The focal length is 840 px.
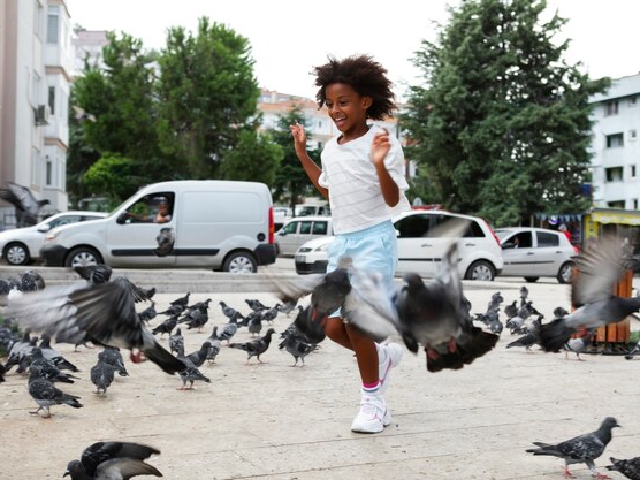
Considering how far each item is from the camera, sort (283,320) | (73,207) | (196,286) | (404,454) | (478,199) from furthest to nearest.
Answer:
(73,207) → (478,199) → (196,286) → (283,320) → (404,454)

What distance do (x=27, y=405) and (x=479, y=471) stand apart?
3.05m

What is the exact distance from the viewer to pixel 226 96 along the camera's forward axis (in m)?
40.0

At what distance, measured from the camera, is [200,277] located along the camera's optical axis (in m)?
16.8

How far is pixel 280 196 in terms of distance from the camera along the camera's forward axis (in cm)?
5511

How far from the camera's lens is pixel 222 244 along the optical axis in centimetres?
1857

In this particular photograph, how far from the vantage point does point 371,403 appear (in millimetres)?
4798

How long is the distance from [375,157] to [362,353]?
118 cm

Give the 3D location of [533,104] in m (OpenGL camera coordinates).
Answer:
(9.46, 6.02, -37.35)

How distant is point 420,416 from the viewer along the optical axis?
5.25 meters

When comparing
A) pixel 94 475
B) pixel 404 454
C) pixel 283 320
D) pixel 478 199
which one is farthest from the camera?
pixel 478 199

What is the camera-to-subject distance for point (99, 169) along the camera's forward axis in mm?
43735

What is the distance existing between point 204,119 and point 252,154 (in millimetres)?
2920

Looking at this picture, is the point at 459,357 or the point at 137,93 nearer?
the point at 459,357

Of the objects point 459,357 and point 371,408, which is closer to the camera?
point 459,357

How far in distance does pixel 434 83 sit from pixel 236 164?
10064 mm

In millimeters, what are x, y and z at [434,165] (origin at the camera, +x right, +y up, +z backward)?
(5516, 3603, -40585)

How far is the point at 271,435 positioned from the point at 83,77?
146ft

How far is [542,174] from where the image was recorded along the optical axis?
37478 millimetres

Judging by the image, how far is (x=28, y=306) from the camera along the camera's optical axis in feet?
11.0

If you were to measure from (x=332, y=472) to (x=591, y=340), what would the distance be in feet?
17.3

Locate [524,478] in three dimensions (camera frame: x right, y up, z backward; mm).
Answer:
(955, -1113, -3939)
